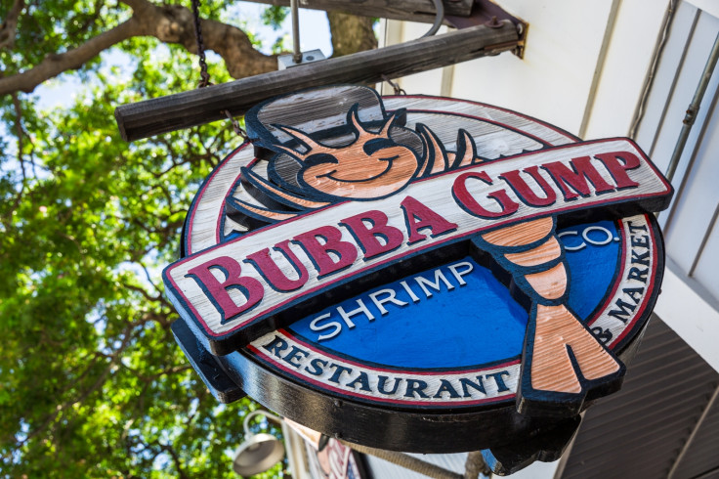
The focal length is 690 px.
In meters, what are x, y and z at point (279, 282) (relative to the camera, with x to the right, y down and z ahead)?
(-0.29, 0.15, 2.48)

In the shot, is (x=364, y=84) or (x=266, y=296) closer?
(x=266, y=296)

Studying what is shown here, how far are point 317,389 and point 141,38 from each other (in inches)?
362

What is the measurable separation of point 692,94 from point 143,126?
2.93m

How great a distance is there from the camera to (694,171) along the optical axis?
3.70 metres

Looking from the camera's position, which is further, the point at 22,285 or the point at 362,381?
the point at 22,285

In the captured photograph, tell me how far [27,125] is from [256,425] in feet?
18.7

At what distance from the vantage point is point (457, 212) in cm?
274

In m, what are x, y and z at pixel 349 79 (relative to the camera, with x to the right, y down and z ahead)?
(-0.06, -0.94, 4.09)

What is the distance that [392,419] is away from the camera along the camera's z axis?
2.16 metres

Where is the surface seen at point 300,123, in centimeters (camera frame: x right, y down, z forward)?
(-28, -56, 332)

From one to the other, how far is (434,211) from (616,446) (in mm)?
2982

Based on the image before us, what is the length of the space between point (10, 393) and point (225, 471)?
354cm

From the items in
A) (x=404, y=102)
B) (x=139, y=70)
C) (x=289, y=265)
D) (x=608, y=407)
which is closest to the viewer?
(x=289, y=265)

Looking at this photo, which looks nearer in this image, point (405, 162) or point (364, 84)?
point (405, 162)

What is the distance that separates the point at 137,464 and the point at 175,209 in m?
3.82

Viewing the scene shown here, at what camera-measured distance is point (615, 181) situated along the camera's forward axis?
2881 mm

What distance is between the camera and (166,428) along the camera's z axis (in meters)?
10.9

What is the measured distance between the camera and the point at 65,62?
7.22 meters

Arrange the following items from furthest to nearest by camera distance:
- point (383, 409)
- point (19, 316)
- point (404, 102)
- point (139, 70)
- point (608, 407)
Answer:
point (139, 70) > point (19, 316) > point (608, 407) > point (404, 102) > point (383, 409)

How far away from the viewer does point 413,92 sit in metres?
7.51

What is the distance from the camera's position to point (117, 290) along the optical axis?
9727 millimetres

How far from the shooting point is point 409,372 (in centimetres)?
226
